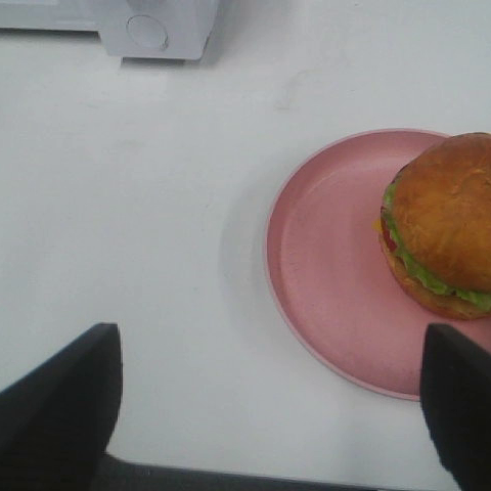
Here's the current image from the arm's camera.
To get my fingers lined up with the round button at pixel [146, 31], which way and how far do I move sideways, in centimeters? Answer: left 10.5
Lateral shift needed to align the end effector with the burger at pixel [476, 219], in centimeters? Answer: right 11.8
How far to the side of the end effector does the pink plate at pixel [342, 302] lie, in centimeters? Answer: right 5.4
